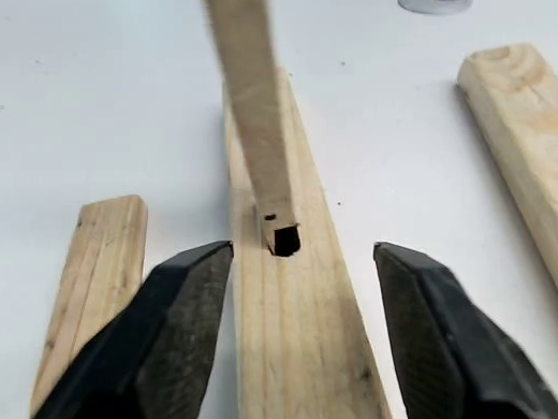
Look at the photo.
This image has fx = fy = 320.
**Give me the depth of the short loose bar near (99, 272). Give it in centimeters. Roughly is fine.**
12 centimeters

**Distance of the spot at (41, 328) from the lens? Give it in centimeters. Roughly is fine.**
12 centimeters

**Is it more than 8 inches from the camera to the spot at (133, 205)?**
no

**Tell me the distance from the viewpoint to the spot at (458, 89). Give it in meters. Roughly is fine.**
0.19 meters

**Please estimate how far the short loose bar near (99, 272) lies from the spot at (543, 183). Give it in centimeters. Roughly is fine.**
17 centimeters

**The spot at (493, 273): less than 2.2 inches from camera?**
no

